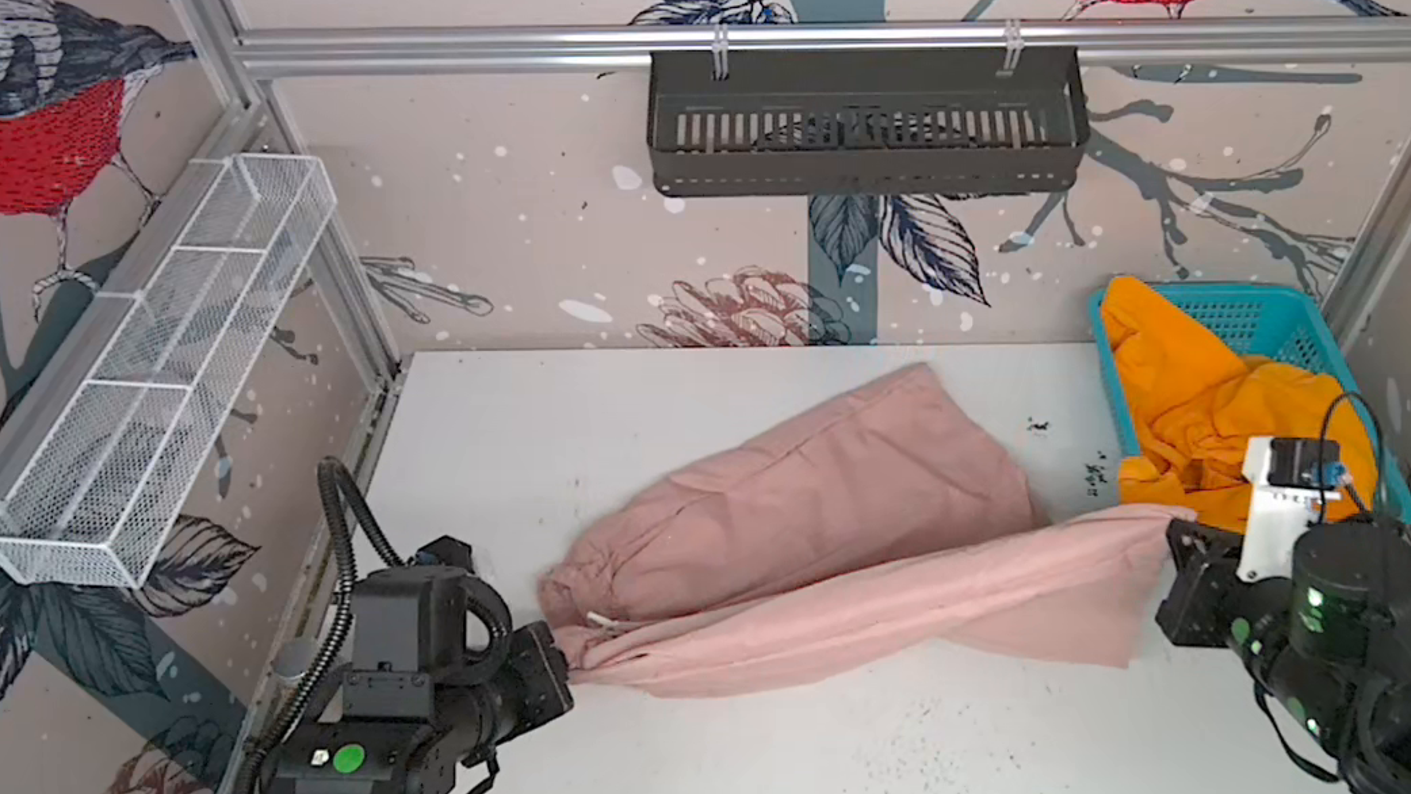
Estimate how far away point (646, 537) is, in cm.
103.4
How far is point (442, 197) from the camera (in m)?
1.083
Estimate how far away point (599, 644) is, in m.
0.782
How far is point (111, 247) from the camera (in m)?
0.816
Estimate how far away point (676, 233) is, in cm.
113.3
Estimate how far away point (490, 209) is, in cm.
111.5
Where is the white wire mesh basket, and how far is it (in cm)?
(161, 357), 80.2 cm
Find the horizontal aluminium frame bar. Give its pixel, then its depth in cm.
(698, 49), 91.4 cm
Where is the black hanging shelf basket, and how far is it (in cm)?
(1008, 117), 95.6 cm
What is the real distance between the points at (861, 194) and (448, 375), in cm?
55.5
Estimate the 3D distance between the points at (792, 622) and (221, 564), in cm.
59.3
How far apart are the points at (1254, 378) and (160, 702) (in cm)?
112.5
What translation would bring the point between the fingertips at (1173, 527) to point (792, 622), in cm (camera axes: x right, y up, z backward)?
-27.5, -7.3, -2.5
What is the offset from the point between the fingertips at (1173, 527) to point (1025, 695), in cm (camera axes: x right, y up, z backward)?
-5.2, -18.4, -24.1
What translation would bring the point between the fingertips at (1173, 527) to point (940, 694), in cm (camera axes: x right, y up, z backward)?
-13.5, -18.1, -23.5
